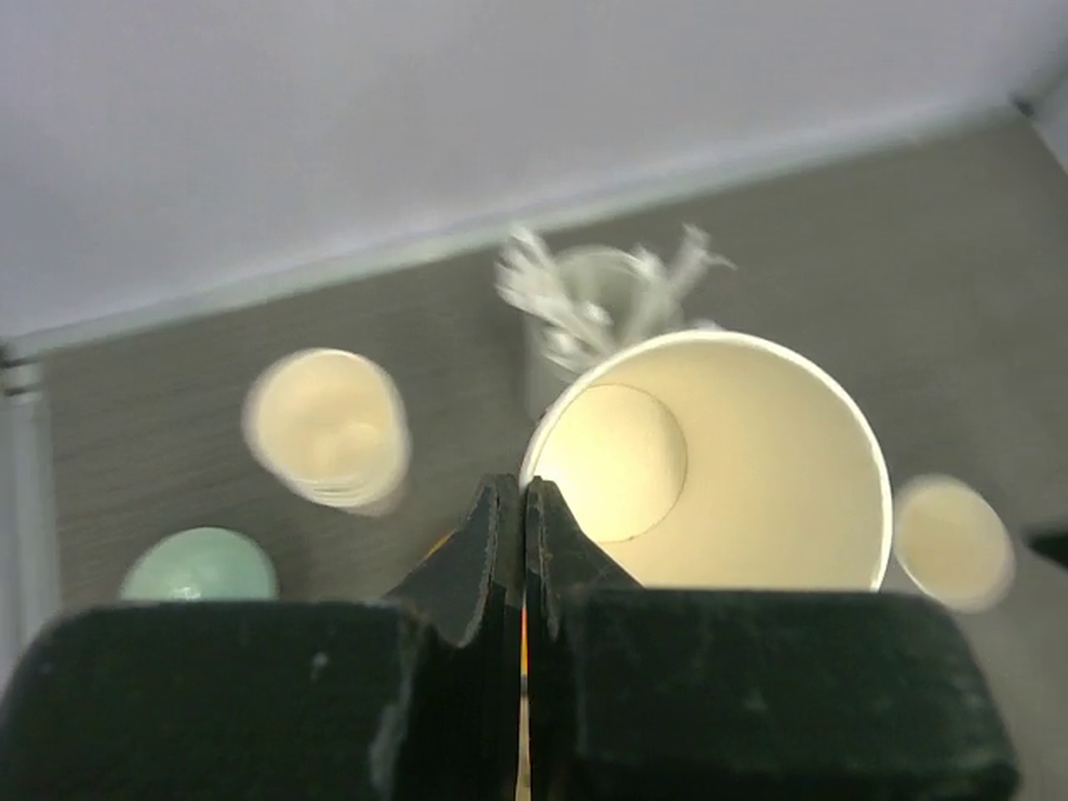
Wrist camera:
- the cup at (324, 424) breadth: 10.5 cm.
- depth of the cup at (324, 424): 40.8 cm.
